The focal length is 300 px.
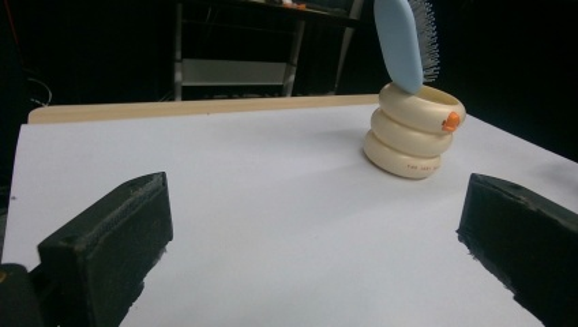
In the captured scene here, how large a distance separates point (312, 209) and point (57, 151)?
0.815 ft

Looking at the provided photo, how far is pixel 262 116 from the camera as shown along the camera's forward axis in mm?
449

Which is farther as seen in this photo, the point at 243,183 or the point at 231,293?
the point at 243,183

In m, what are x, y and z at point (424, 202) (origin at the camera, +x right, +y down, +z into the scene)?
(0.155, 0.044, 0.338)

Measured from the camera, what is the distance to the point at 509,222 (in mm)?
74

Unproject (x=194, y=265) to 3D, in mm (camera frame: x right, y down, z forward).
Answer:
(-66, 71, 207)

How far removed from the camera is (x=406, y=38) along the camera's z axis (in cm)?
29.1

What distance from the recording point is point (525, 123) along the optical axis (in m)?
1.133

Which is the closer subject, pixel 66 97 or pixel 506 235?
pixel 506 235

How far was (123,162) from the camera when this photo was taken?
28.7cm

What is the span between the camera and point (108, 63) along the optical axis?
4.089 ft

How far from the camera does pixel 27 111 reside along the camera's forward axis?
988mm

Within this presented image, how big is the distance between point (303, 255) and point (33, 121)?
35.5cm

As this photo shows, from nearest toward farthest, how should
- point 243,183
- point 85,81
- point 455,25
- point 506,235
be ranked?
point 506,235, point 243,183, point 85,81, point 455,25

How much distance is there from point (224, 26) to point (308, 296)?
5.651 feet

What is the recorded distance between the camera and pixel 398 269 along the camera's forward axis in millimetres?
244

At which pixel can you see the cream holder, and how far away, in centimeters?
(411, 136), 34.2 centimeters

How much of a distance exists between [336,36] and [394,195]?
2.325 metres
